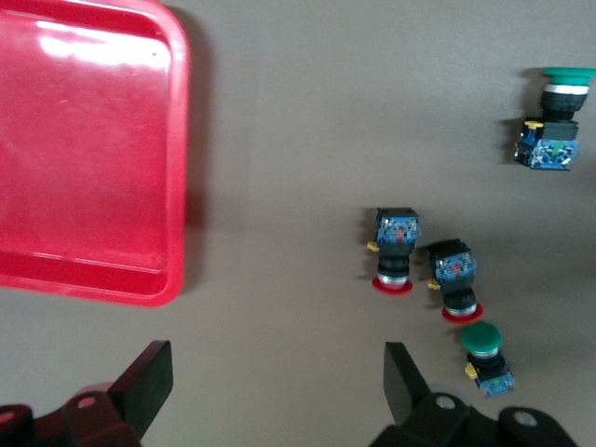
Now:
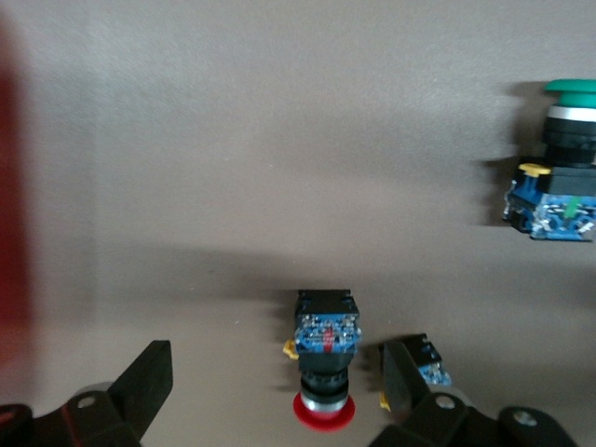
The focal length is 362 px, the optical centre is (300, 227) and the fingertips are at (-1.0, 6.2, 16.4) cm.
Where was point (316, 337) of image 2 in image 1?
[392, 233]
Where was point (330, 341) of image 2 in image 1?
[400, 235]
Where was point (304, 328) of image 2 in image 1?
[385, 227]
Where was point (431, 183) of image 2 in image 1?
[466, 136]
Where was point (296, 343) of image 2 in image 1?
[379, 238]
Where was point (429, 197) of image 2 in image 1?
[465, 145]
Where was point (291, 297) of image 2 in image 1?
[372, 212]
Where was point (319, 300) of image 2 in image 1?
[393, 211]
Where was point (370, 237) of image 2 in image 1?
[425, 172]
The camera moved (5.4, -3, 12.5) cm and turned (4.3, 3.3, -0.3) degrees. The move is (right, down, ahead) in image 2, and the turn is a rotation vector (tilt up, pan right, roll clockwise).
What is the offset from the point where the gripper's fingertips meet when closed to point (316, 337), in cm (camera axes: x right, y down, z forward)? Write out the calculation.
Same point in image 1: (392, 233)
Lens distortion: small
With the camera's turn undone = (392, 233) rotated by (-4.3, -3.3, 0.3) degrees = (370, 260)
Disparity in y = 260 - 337 = -77 px
Pixels from centre = 260 - 227 = 33 px
Depth = (focal length * move down - pixels from centre * move ahead) / disparity = (362 * (-3) - 33 * 12.5) / (-77) = (-1086 - 412.5) / (-77) = -1498.5 / (-77) = 19.5 cm
Right of the camera = (x - centre x) * depth / focal length = (316 - 300) * 19.5 / 362 = 0.9 cm
Down from the camera = (y - centre y) * depth / focal length = (337 - 227) * 19.5 / 362 = 5.9 cm
From the fingertips = (right, down, depth) - fingertips = (0.9, 5.9, 19.5) - (-1.0, 6.2, 16.4) = (1.9, -0.3, 3.1) cm
Between the fingers? no
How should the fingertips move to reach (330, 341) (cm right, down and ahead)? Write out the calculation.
Same point in image 1: (400, 235)
Lens distortion: small
With the camera's turn undone = (400, 235) rotated by (-4.3, -3.3, 0.3) degrees = (378, 262)
Disparity in y = 262 - 341 = -79 px
Pixels from centre = 262 - 227 = 35 px
Depth = (focal length * move down - pixels from centre * move ahead) / disparity = (362 * (-3) - 35 * 12.5) / (-79) = (-1086 - 437.5) / (-79) = -1523.5 / (-79) = 19.3 cm
Right of the camera = (x - centre x) * depth / focal length = (330 - 300) * 19.3 / 362 = 1.6 cm
Down from the camera = (y - centre y) * depth / focal length = (341 - 227) * 19.3 / 362 = 6.1 cm
From the fingertips = (right, down, depth) - fingertips = (1.6, 6.1, 19.3) - (-1.0, 6.2, 16.4) = (2.6, -0.1, 2.9) cm
Between the fingers? no
